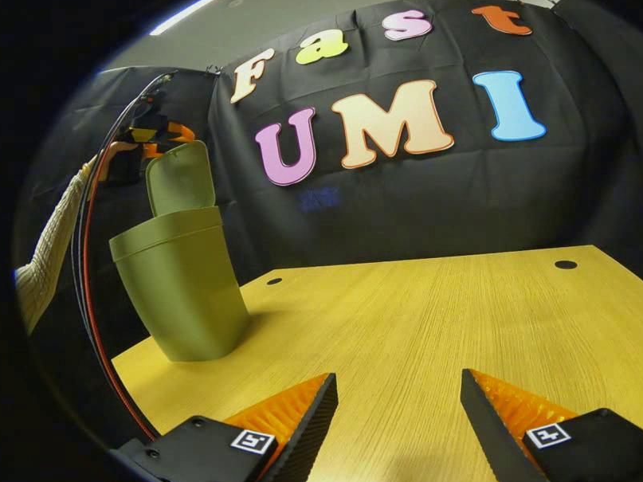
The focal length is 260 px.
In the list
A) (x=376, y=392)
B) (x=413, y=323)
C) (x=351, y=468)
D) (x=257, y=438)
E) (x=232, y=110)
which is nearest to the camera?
(x=257, y=438)

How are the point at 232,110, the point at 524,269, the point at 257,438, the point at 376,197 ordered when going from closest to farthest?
the point at 257,438
the point at 524,269
the point at 376,197
the point at 232,110

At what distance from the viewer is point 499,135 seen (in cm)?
51.1

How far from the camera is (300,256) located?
960 millimetres

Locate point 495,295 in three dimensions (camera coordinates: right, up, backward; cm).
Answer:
(29.3, -9.7, -36.1)

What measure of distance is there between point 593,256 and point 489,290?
329mm

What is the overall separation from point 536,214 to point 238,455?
0.745 m

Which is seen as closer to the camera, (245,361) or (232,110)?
(245,361)

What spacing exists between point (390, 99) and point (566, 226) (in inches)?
25.29

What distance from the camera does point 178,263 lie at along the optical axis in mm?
383

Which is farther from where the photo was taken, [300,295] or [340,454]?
[300,295]

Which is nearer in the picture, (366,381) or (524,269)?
(366,381)

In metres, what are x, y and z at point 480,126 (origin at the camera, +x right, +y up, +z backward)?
(0.379, 0.367, -0.534)

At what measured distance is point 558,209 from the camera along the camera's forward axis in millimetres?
464

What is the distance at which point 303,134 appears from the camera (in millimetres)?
839

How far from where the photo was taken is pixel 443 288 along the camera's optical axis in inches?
17.82

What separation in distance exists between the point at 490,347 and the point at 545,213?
1.649 ft

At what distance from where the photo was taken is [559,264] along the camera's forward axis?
0.390 meters

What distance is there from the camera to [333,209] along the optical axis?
0.836m

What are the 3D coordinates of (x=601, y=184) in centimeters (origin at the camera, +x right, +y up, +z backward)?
(69.7, 22.9, -37.1)

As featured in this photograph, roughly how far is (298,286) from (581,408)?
706 millimetres

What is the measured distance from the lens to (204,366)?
387 millimetres

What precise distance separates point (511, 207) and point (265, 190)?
83.1 cm
